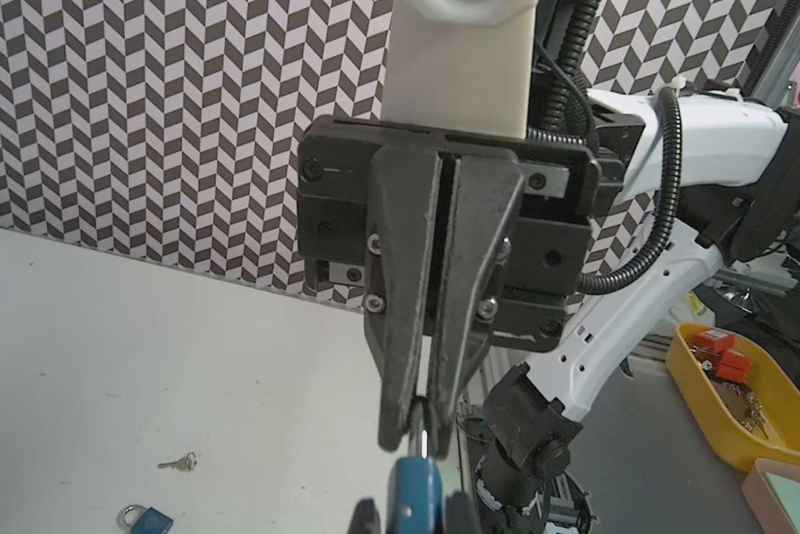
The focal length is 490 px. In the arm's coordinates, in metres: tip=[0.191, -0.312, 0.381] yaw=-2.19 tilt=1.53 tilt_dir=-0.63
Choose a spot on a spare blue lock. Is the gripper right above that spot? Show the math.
Spare blue lock: pixel (144, 523)
Spot straight below the gripper: (394, 532)
Gap right in the image: about -0.144 m
Gap up in the image: about 0.208 m
Image right, in the arm's axes = (cos(yaw), sin(yaw)) = (cos(-2.19), sin(-2.19)) = (-0.580, -0.814)
Image up, in the arm's axes = (-sin(yaw), cos(yaw)) = (0.814, -0.580)
Move = gap right * image right + gap up * image up = -0.144 * (-0.580, -0.814) + 0.208 * (0.814, -0.580) = (0.253, -0.003) m
New position = tip + move = (0.191, -0.312) + (0.253, -0.003) = (0.444, -0.315) m
Distance to move = sqrt(0.253^2 + (-0.003)^2) = 0.253 m
Lined up (within 0.02 m)? 0.253 >= 0.02, so no
